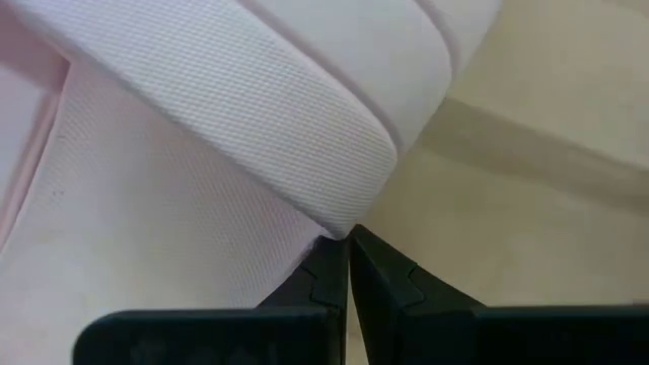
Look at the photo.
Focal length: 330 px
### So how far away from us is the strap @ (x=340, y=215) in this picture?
I'd say 98 mm.

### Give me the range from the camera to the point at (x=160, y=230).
Maybe 130 mm.

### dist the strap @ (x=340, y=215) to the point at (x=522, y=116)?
My estimate is 75 mm.

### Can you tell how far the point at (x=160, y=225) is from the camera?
The depth is 130 mm.

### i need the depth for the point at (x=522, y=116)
It's roughly 116 mm from the lens.

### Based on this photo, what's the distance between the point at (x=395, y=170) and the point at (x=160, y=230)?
Around 94 mm, point to point.

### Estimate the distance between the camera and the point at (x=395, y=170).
The camera is 122 mm from the point at (x=395, y=170).

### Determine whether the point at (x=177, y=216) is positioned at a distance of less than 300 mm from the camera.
Yes.

